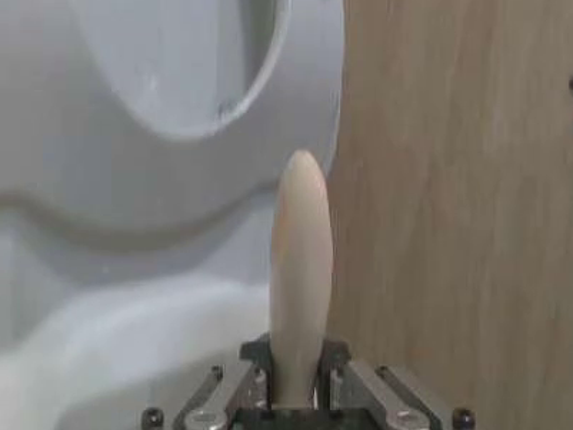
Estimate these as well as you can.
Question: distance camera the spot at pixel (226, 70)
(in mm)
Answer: 443 millimeters

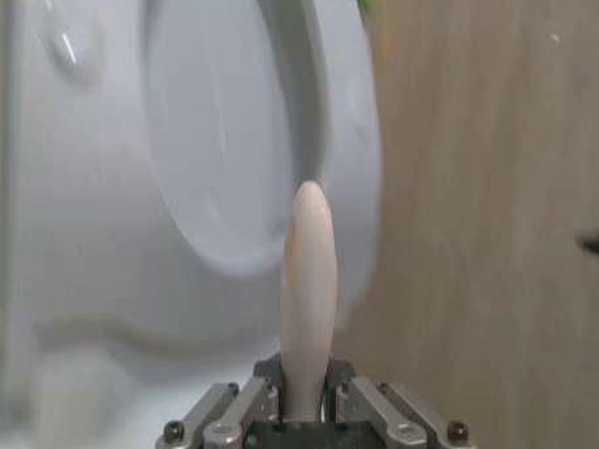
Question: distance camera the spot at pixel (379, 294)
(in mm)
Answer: 863 millimeters

